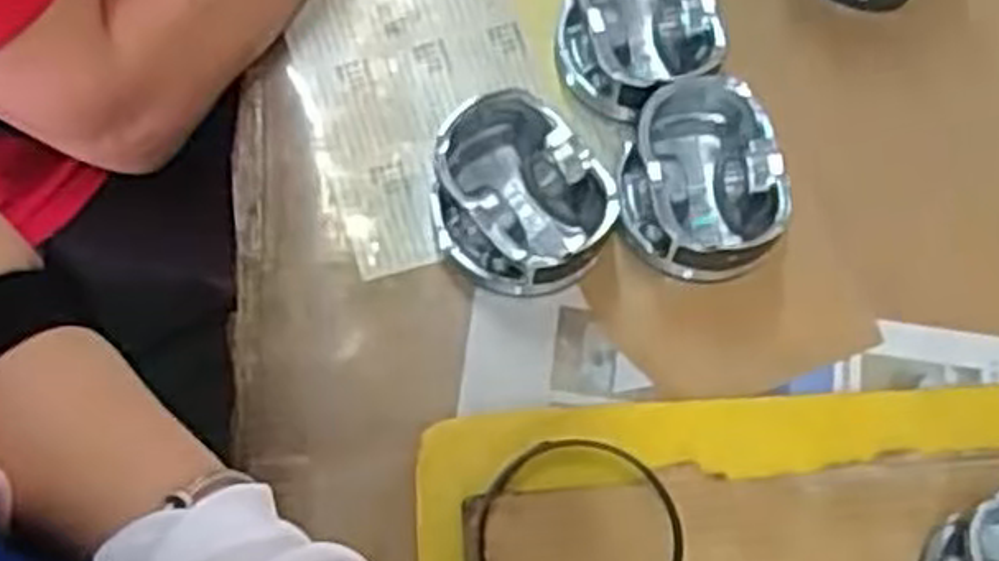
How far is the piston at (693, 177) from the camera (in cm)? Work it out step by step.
Endpoints: (703, 75), (703, 283)
Physical size ≈ 9.8 cm
Size in pixels = 283 − 75 = 208 px
Focal length ≈ 1140 px
Depth = focal length × physical size / size in pixels = 1140 × 9.8 / 208 = 53.7 cm
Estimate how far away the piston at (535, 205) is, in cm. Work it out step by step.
Endpoints: (520, 89), (520, 296)
Physical size ≈ 9.7 cm
Size in pixels = 296 − 89 = 207 px
Depth = focal length × physical size / size in pixels = 1140 × 9.7 / 207 = 53.4 cm
